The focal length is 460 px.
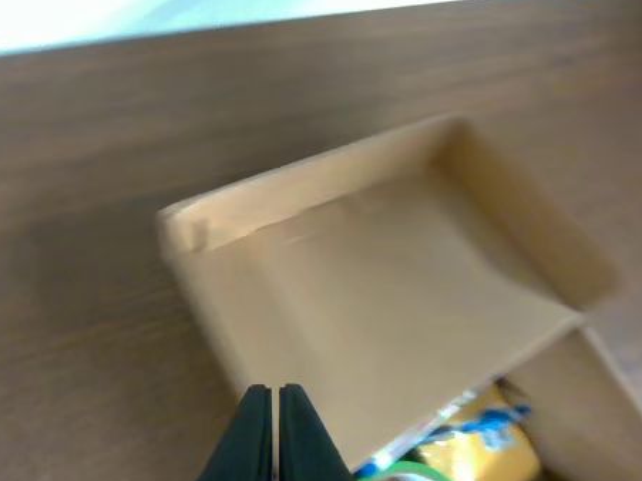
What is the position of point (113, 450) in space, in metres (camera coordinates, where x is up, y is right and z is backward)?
(-0.124, -0.123, -0.262)

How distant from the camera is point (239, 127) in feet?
1.239

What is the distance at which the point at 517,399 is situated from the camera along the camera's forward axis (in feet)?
1.105

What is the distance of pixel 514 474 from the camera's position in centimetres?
32.0

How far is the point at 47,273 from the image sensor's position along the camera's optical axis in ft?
0.943

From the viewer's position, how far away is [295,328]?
9.26 inches

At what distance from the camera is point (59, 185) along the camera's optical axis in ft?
1.024

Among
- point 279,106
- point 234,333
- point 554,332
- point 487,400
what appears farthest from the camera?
point 279,106

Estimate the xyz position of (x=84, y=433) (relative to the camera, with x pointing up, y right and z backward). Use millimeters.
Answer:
(-114, -140, -260)

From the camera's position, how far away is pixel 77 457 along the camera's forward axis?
0.255 metres

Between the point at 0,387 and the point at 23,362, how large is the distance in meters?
0.018

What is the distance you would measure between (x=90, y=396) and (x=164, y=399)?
0.145 ft

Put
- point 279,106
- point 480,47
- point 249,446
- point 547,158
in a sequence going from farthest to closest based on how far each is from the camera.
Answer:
point 480,47 → point 547,158 → point 279,106 → point 249,446

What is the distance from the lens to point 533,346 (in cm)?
26.1

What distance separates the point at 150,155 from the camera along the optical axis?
1.125 feet

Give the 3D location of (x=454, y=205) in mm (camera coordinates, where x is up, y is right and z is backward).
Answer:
(22, 85, -304)

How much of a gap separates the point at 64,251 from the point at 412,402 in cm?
23.8

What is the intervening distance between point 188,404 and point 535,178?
374mm

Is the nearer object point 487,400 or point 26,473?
point 26,473

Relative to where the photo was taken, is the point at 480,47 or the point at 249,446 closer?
the point at 249,446

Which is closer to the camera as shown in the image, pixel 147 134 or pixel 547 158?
pixel 147 134

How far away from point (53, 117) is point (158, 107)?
79mm

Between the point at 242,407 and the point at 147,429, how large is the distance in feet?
0.753
